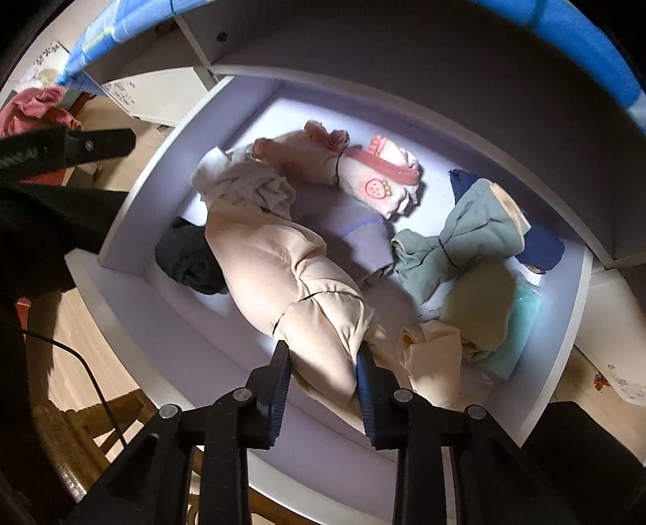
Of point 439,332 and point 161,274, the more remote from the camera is point 161,274.
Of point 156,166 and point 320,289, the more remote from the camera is point 156,166.
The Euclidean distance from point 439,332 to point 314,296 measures 0.110 metres.
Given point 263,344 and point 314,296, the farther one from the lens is point 263,344.
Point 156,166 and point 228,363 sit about 0.228 metres from each other.
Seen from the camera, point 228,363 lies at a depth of 0.240 metres.
